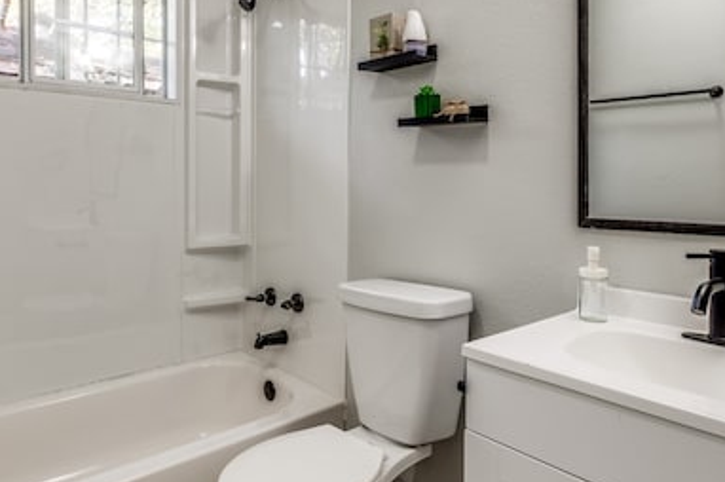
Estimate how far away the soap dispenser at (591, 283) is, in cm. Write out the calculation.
Endpoints: (594, 245), (592, 322)
Actual span ≈ 17.9 cm
Apparent span = √((594 − 592)² + (322 − 245)²) = 77 px
Focal length ≈ 530 px
Depth = focal length × actual span ÷ apparent span = 530 × 17.9 ÷ 77 = 123.2 cm
